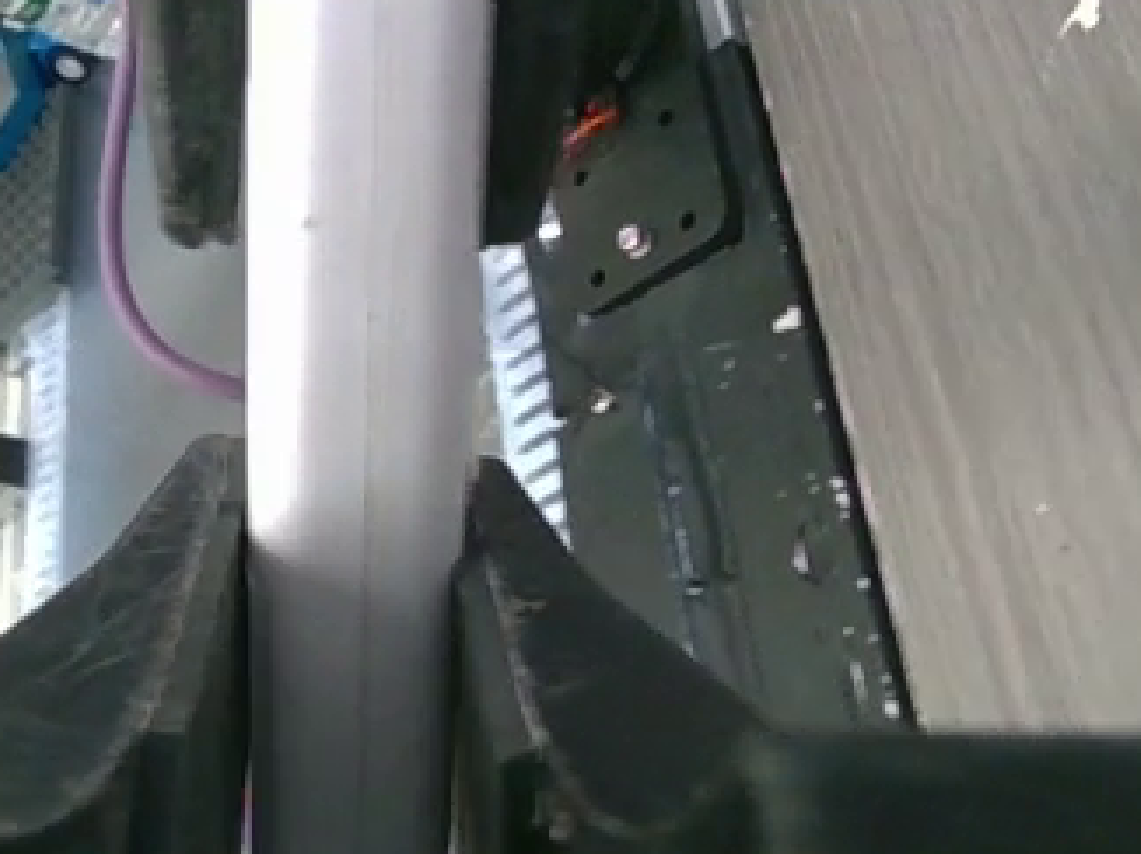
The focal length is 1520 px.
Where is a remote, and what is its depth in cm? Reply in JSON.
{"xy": [355, 215], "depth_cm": 10.5}
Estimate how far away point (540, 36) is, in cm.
11.0
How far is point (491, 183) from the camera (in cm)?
11.3
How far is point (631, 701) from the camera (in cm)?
8.4
